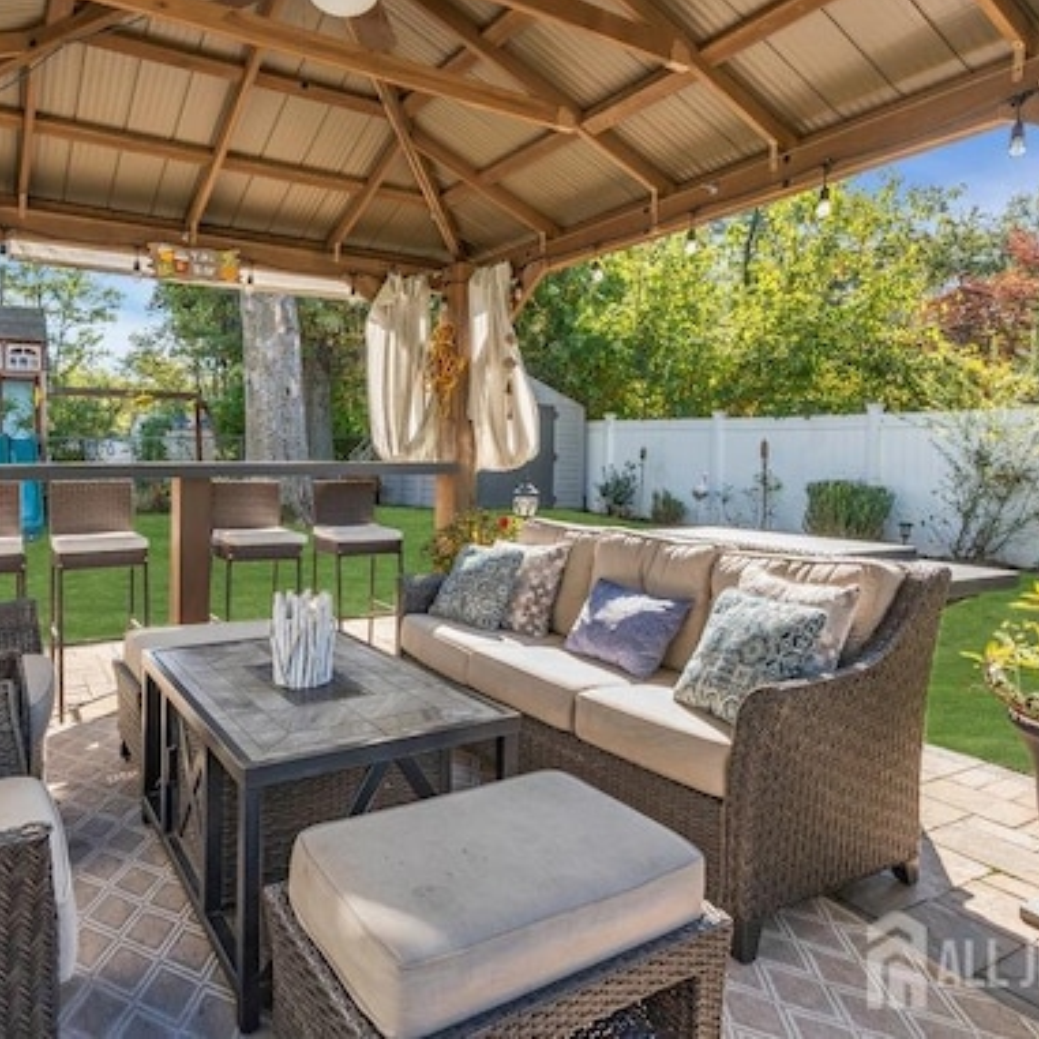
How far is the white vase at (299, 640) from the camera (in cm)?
282.4
